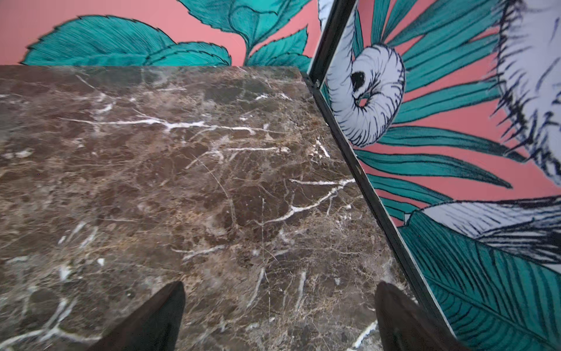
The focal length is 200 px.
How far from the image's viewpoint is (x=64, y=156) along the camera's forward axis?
259 mm

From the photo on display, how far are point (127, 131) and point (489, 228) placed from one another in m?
0.502

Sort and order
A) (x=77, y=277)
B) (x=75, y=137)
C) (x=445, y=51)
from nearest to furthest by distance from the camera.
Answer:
(x=77, y=277)
(x=445, y=51)
(x=75, y=137)

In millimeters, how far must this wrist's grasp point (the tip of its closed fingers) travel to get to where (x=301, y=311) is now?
167

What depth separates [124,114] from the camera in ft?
1.010

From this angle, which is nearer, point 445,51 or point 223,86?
point 445,51

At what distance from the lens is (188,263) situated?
23.1 centimetres

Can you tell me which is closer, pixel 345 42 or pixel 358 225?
pixel 358 225

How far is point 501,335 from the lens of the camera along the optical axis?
24.6cm

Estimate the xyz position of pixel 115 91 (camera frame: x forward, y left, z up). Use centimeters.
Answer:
(32.4, 26.8, 13.9)

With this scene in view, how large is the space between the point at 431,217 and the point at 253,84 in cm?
38.5

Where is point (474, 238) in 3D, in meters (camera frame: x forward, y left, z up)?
(0.255, -0.256, -0.068)

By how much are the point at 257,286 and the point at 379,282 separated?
0.165 m

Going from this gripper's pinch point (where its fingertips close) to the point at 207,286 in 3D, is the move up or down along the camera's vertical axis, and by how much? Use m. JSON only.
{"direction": "down", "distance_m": 0.060}

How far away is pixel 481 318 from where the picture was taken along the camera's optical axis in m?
0.263

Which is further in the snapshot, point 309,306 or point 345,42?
point 345,42

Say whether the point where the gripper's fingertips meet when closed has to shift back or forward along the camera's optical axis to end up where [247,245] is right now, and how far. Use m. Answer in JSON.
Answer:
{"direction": "forward", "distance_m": 0.159}

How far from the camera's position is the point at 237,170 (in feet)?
0.991

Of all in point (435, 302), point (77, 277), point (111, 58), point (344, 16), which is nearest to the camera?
point (77, 277)

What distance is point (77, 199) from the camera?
0.239 meters

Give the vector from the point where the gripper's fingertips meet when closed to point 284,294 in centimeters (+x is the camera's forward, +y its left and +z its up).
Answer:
(14.1, -0.9, -7.5)

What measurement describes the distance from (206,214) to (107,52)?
33.7 centimetres

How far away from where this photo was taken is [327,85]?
49.7cm

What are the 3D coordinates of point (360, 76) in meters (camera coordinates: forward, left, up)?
(0.391, -0.165, 0.195)

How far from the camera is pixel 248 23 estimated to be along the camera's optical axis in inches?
14.92

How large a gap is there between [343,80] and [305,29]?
0.425 ft

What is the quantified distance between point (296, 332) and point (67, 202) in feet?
0.998
